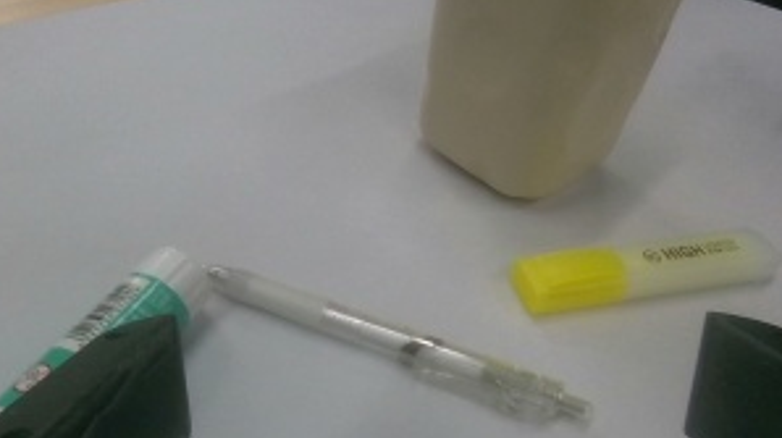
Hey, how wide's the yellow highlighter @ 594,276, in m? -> ~0.021m
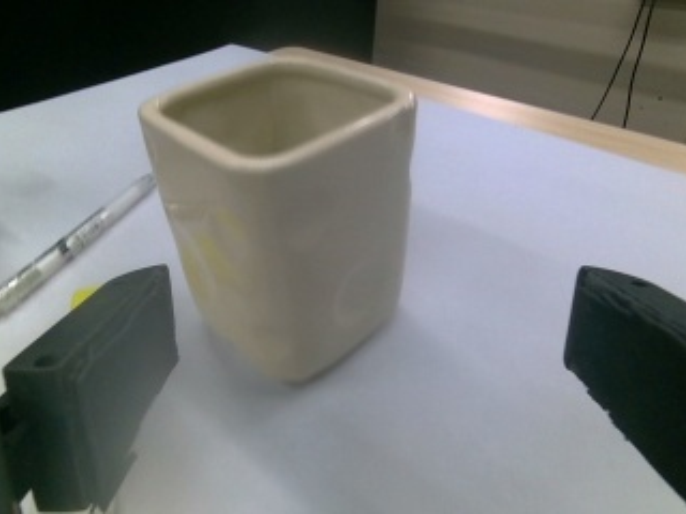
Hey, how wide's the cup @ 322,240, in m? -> ~0.093m
